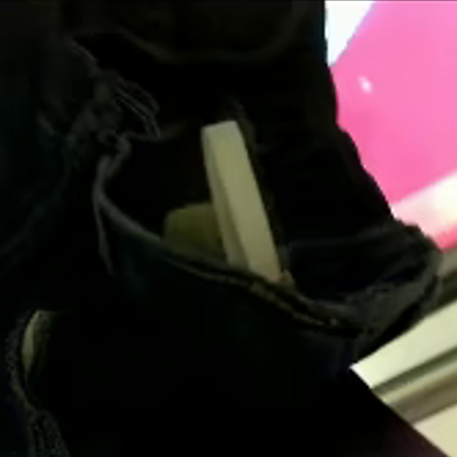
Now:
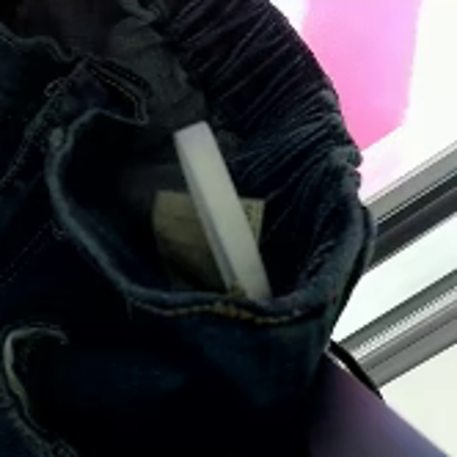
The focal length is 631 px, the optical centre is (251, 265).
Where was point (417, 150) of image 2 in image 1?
out of view
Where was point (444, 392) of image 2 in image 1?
out of view
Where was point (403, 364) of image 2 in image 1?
out of view
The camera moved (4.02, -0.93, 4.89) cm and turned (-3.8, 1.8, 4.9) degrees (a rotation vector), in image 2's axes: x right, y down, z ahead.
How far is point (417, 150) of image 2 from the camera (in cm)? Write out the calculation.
In image 1: out of view, so can't triangulate
Estimated depth ~ 28.6 cm
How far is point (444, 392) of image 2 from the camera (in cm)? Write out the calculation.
In image 1: out of view, so can't triangulate
Estimated depth ~ 33.8 cm
